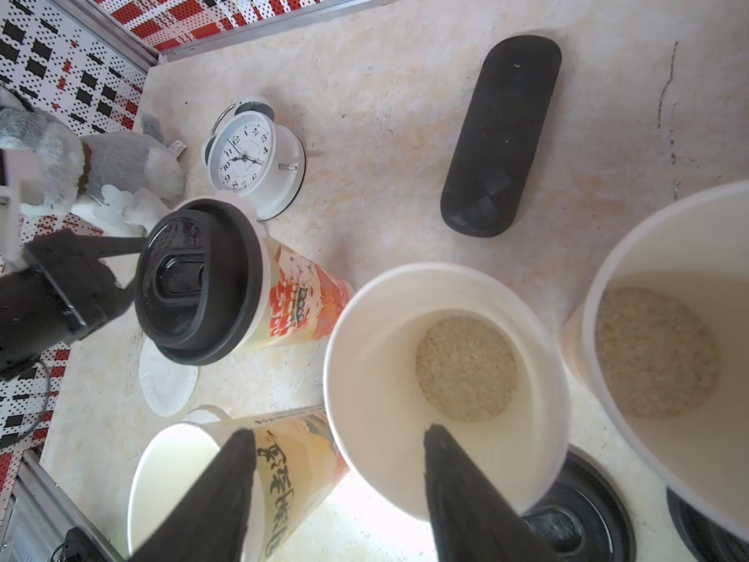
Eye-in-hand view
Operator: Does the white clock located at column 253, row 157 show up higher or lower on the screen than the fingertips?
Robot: higher
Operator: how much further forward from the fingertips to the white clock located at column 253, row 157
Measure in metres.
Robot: 0.328 metres
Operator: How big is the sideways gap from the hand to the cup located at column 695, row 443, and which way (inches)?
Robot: right: 6.2 inches
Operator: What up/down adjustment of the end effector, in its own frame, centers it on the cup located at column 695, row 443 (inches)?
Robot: down: 1.4 inches
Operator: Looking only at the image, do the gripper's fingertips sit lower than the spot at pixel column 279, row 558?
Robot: no
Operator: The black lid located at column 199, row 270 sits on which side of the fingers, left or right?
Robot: left
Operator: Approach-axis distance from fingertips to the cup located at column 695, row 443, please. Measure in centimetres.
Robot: 3.2 centimetres
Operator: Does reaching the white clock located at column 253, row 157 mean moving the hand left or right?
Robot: left
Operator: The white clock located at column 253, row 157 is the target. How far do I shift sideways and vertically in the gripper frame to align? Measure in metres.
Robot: left: 0.101 metres and up: 0.039 metres
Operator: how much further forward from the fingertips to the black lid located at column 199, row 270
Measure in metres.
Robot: 0.094 metres
